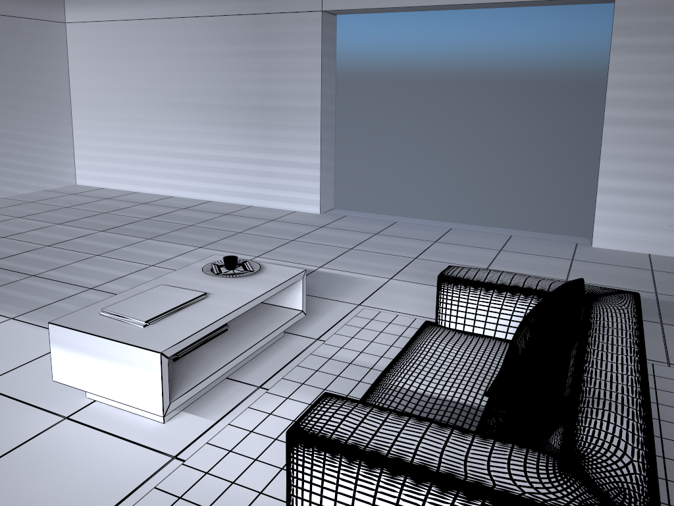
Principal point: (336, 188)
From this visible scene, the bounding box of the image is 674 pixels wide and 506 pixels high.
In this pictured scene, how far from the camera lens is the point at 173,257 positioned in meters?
4.86

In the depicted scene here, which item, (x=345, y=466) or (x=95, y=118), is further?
(x=95, y=118)

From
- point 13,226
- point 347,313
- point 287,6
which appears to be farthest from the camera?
point 287,6

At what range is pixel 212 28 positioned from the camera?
6.84 metres

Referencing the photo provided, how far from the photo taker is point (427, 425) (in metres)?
1.55

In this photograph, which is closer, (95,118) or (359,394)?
(359,394)

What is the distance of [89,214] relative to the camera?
6411mm

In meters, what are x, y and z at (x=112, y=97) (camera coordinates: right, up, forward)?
(-2.97, 1.20, 7.69)

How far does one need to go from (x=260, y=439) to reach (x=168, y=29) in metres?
5.86

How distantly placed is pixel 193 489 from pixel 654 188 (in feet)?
15.0

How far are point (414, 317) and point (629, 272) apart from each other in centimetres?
210

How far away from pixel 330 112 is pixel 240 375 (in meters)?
4.12

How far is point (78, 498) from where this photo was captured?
2.04m

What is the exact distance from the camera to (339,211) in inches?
267

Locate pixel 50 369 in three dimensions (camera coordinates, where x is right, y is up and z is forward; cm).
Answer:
(-146, -92, 295)

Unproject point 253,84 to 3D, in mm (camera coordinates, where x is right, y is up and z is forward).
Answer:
(-971, 1207, 6715)

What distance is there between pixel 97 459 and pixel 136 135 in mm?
5890

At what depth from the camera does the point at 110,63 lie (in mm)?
7616

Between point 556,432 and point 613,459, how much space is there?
7.9 inches

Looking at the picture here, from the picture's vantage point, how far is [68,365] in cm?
256

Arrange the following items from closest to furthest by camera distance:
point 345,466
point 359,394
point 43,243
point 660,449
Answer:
point 345,466 → point 660,449 → point 359,394 → point 43,243

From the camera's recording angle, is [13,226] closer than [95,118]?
Yes

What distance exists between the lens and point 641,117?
5.05 m
